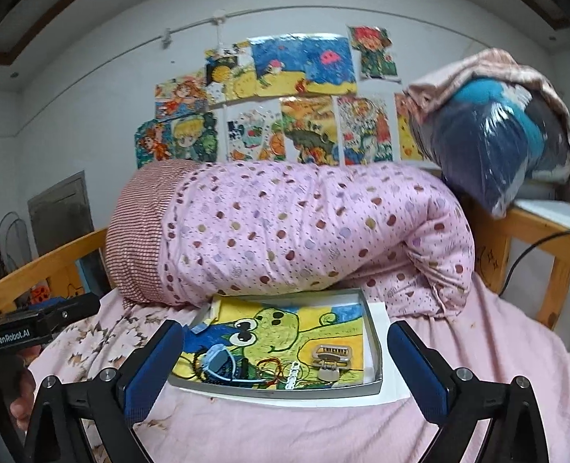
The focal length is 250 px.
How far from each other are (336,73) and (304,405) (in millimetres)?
1295

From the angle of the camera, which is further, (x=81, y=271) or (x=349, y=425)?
(x=81, y=271)

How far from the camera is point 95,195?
1185 millimetres

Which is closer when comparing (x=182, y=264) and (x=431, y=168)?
(x=182, y=264)

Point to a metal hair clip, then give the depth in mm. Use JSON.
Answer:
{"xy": [328, 358], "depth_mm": 335}

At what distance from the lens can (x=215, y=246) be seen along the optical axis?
49.4cm

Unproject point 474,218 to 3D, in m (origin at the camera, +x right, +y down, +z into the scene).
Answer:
(0.465, -0.043, 0.470)

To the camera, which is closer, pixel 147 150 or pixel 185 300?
pixel 185 300

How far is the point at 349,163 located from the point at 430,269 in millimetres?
836

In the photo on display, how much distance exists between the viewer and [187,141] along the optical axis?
111.7 centimetres

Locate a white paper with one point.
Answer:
(385, 325)

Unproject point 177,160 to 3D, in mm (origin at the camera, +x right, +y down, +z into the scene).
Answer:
(-391, -265, 811)

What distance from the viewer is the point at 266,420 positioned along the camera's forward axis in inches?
10.19

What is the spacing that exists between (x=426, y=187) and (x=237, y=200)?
1.322 feet

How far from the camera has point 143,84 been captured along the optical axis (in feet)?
3.38

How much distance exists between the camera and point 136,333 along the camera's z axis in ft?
1.51

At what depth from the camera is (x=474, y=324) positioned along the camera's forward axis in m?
0.33

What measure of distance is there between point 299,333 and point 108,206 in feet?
4.54

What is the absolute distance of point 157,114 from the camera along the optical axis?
1.08m
